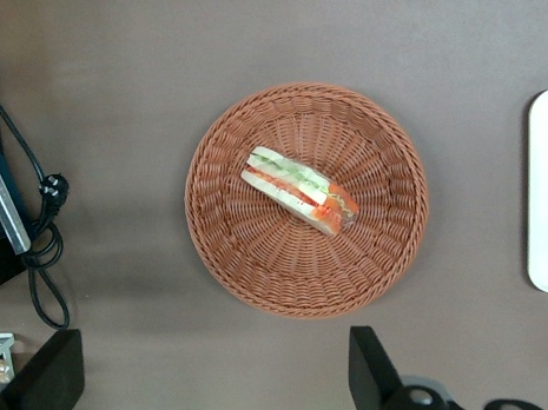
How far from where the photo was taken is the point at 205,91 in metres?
0.59

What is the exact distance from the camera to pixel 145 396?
70.2cm

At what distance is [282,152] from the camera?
0.58m

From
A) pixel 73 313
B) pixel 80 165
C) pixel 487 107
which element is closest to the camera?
pixel 487 107

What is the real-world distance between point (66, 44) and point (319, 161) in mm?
366

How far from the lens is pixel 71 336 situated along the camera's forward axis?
0.14 meters

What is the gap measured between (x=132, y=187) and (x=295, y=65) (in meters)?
0.27

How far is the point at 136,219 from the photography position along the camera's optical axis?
63.7cm

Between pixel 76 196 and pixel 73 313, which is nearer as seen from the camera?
pixel 76 196

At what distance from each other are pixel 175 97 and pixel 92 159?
146 mm

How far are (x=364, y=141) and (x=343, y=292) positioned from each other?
194mm

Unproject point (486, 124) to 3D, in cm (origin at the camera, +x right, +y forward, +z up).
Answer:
(26.6, 56.7, 10.1)

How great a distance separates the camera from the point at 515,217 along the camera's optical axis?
0.59 meters

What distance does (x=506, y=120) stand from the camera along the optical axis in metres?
0.56

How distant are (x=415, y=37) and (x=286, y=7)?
162mm

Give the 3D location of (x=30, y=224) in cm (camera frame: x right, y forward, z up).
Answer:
(-34.1, 63.8, -2.7)

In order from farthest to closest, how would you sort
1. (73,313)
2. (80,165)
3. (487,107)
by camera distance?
(73,313)
(80,165)
(487,107)

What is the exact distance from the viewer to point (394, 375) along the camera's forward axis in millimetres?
120

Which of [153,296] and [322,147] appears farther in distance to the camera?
[153,296]

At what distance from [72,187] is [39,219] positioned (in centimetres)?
6.3

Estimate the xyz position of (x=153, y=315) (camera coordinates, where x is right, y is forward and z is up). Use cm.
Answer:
(-17.4, 66.9, -15.9)

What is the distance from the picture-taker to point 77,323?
68.4 cm

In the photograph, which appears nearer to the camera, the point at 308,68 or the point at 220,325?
the point at 308,68
